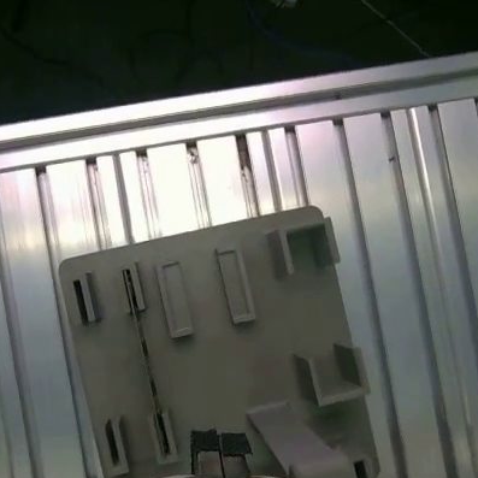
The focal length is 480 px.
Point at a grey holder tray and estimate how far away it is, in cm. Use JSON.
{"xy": [237, 302], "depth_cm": 35.4}
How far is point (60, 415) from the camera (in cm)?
36.3
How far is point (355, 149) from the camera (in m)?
0.379
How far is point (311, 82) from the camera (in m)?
0.377
